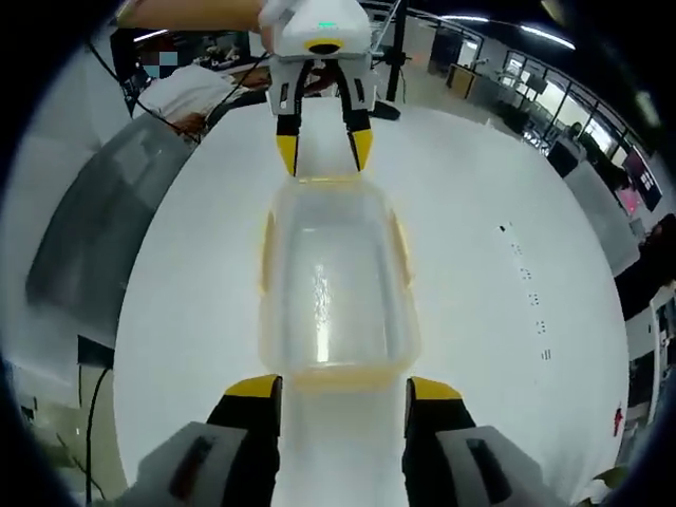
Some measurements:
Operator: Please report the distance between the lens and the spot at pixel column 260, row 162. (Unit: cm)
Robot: The spot at pixel column 260, row 162 sits 33.9 cm from the camera.
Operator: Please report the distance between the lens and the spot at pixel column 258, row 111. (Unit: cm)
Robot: The spot at pixel column 258, row 111 sits 46.5 cm from the camera.
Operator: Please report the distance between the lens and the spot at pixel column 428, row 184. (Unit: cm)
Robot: The spot at pixel column 428, row 184 sits 32.4 cm from the camera.
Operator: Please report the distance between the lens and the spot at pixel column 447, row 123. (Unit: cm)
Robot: The spot at pixel column 447, row 123 sits 47.7 cm from the camera.
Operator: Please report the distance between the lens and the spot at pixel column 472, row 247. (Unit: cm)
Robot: The spot at pixel column 472, row 247 sits 26.8 cm from the camera.
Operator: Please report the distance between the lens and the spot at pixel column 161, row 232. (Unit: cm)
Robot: The spot at pixel column 161, row 232 sits 26.5 cm from the camera.
